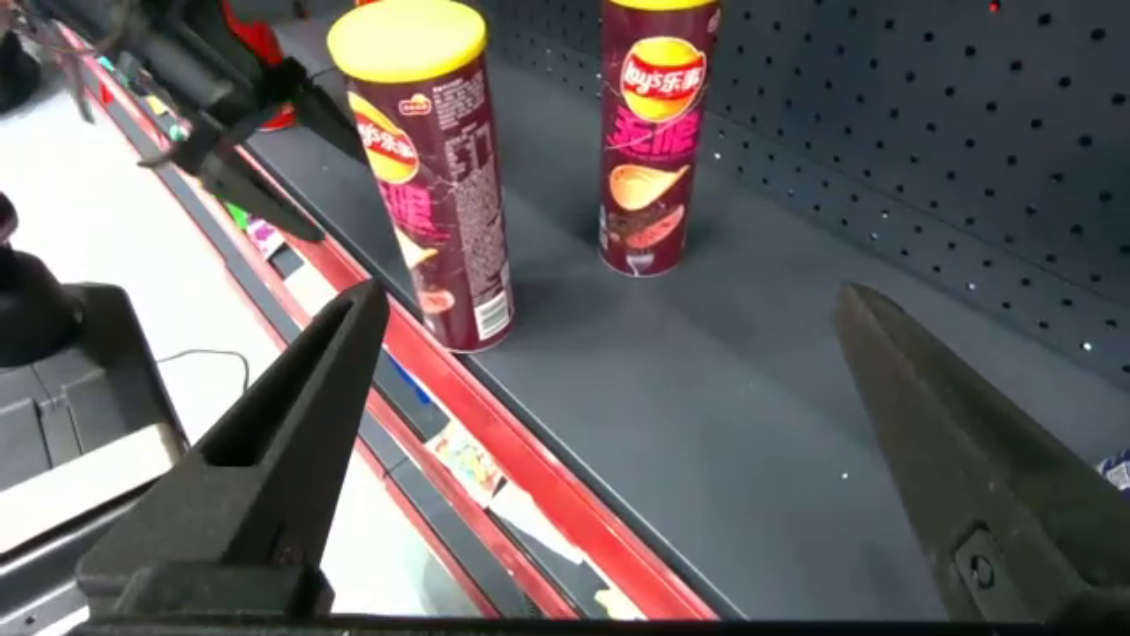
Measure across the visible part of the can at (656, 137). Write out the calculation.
Physical size ≈ 5.8 cm
Opposite edges: (602, 137), (698, 138)
Size in pixels = √((698 - 602)² + (138 - 137)²) = 96 px
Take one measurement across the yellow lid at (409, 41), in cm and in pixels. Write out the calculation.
Physical size ≈ 7.0 cm
Opposite edges: (327, 41), (484, 41)
Size in pixels = 484 - 327 = 157 px
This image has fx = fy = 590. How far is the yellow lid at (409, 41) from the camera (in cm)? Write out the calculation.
Depth = focal length · physical size / size in pixels = 590 · 7.0 / 157 = 26.3 cm
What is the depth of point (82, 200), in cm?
192.8
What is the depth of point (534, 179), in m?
0.538
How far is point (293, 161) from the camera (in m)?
0.567
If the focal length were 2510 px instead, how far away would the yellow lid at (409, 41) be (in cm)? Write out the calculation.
Depth = focal length · physical size / size in pixels = 2510 · 7.0 / 157 = 111.9 cm
